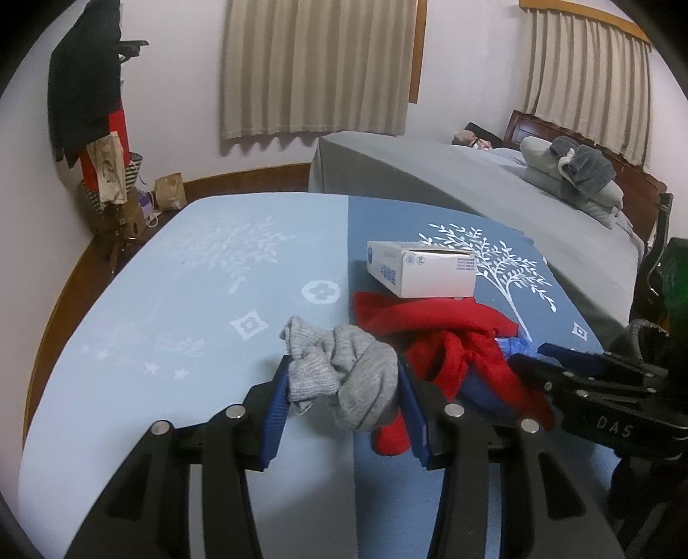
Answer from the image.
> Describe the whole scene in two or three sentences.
A table with a two-tone blue cover and white tree designs fills the foreground, holding a white box, red fabric and something blue, with a bunched grey cloth item between the jaws of a gripper. Another black gripper arm reaches in from the right. Behind the table are a bed with grey bedding, beige curtains and dark clothing hanging on the left.
> What's the camera depth reading for pixel (x=330, y=81), in cm? Digits only.
150.3
> Is pixel (x=468, y=428) more distant from the camera than 5 cm?
Yes
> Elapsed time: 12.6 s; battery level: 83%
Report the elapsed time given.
12.6 s
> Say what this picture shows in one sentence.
A black and blue gripper is at a bunched grey cloth item above a blue table in a bedroom, with red fabric and a white box behind it.
> Who's farther from the camera here, the bunched grey knit sock at (x=348, y=379) or pixel (x=217, y=497)?
bunched grey knit sock at (x=348, y=379)
